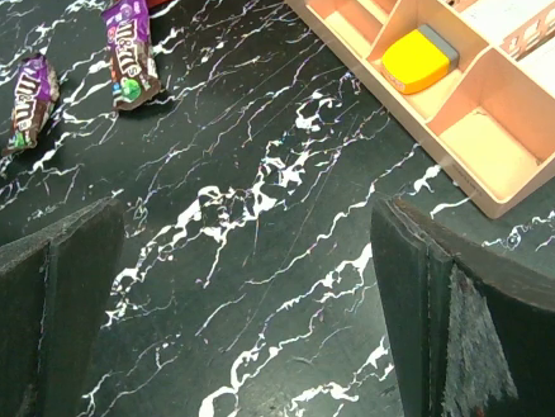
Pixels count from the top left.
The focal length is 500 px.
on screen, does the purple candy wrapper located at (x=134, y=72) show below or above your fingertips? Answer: above
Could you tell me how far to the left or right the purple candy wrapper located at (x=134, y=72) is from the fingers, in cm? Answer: 12.9 cm left
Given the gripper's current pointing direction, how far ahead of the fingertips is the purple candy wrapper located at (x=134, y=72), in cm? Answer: 30.5 cm
